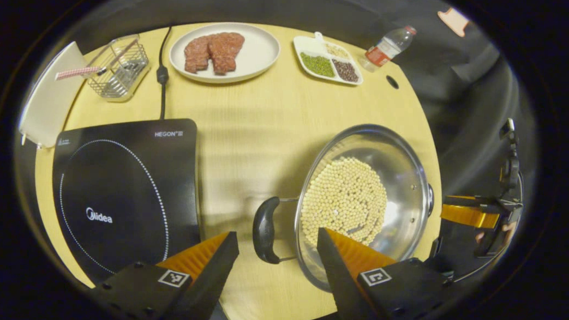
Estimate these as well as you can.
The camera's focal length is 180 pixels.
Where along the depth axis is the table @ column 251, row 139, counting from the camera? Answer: around 24.5 centimeters
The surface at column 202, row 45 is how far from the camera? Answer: around 22.7 centimeters
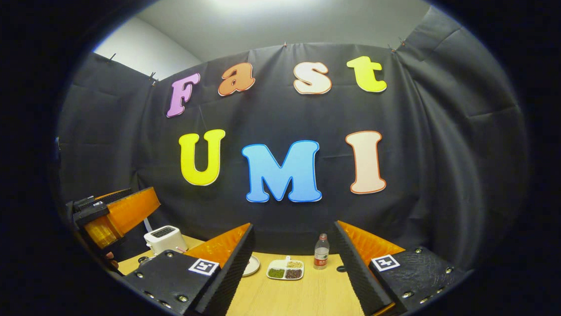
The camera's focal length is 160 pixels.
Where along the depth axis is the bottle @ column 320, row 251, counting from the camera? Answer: around 52.0 centimeters
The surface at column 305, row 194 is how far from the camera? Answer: around 65.2 centimeters
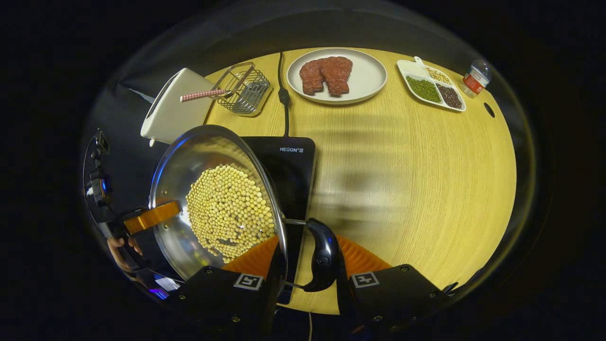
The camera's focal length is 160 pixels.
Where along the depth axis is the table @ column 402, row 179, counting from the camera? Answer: around 19.6 centimeters
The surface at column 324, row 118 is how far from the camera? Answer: around 23.9 centimeters
